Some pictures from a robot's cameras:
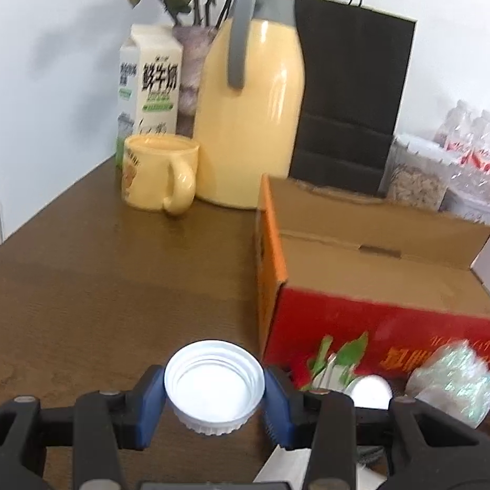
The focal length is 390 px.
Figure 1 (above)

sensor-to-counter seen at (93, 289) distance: 329 millimetres
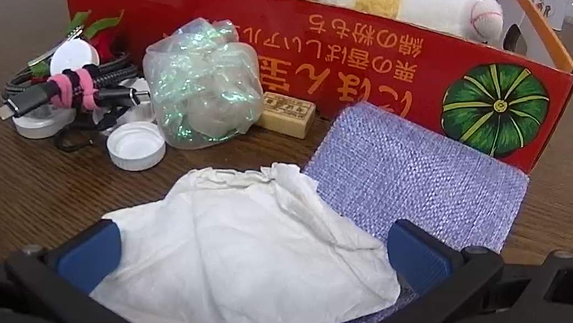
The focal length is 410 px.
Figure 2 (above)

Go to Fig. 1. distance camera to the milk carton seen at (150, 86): 517 millimetres
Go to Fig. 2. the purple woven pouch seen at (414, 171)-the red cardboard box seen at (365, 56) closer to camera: The purple woven pouch
